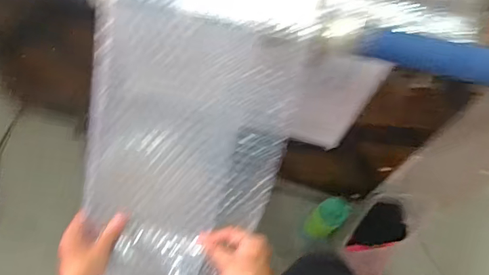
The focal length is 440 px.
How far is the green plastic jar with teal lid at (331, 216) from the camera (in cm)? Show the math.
Endpoints: (344, 199), (309, 238)
Physical size ≈ 13.2 cm
Size in the image = √((344 − 309)² + (238 − 199)²) = 52 px
Depth = focal length × physical size / size in the image = 440 × 13.2 / 52 = 111.7 cm
